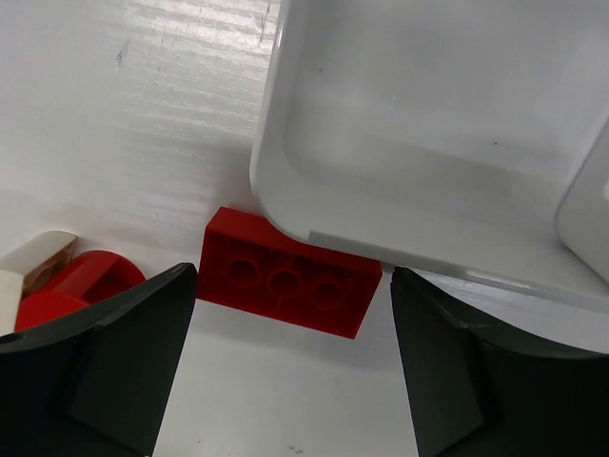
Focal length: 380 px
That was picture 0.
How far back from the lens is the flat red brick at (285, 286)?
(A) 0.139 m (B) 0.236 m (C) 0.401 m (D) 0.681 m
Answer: A
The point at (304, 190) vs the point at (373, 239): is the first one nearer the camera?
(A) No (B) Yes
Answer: A
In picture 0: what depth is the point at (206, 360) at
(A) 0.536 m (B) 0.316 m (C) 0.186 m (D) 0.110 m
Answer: C
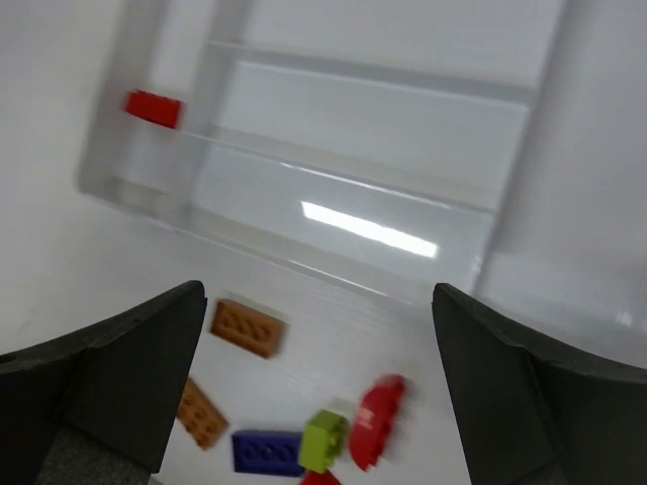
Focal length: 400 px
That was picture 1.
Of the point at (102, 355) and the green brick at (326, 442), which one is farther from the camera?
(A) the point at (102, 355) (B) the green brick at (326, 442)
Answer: B
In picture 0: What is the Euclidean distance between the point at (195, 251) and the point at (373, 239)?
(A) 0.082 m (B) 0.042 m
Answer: A
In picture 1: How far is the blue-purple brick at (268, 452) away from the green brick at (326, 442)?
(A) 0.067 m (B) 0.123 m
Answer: A
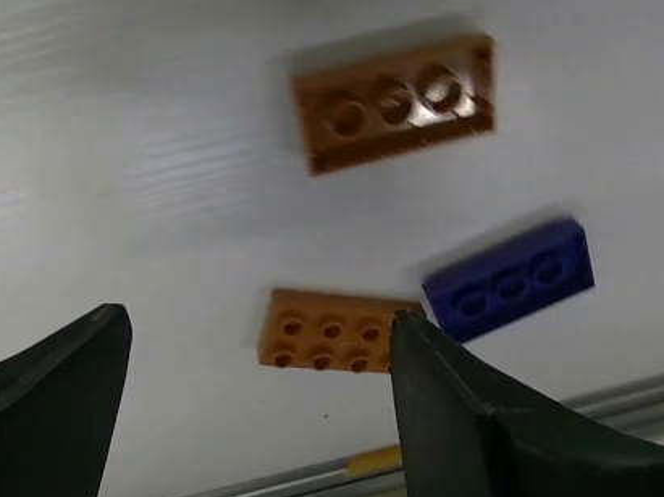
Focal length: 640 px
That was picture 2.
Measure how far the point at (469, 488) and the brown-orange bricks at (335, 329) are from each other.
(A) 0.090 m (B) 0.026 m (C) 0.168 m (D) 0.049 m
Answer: C
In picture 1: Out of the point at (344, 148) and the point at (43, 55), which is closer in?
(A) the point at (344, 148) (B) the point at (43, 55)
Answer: A
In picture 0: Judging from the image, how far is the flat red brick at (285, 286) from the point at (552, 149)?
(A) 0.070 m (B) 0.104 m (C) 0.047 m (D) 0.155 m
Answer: B
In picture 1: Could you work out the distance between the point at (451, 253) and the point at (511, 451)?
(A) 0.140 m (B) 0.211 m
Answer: B
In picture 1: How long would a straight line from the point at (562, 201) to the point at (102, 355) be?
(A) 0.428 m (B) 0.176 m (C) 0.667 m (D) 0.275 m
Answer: D
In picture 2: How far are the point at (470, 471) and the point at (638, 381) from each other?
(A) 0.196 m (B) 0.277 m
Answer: B
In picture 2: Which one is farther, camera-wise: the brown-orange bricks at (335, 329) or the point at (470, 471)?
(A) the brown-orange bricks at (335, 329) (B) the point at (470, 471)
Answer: A
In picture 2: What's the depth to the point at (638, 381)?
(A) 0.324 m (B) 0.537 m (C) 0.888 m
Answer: A
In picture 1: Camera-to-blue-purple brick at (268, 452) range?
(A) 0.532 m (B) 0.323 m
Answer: B
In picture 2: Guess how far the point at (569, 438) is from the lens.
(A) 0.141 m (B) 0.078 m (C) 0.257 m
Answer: B
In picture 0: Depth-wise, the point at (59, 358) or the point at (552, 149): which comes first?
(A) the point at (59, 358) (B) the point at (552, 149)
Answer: A
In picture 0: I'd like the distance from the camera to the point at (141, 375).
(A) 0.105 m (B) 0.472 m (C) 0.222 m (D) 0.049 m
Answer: A
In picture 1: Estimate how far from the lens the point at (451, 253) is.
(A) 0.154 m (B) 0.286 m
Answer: B
